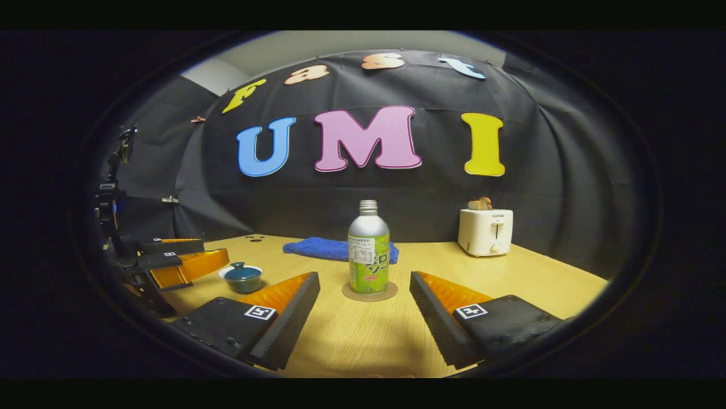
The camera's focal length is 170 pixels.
Where in the image do you see a round coaster, and how far from the camera (in cm)?
(371,297), 25.4 centimetres

Estimate the camera's range to the teacup.
20.4 centimetres

depth from camera for the spot at pixel (332,94)
45.8 centimetres

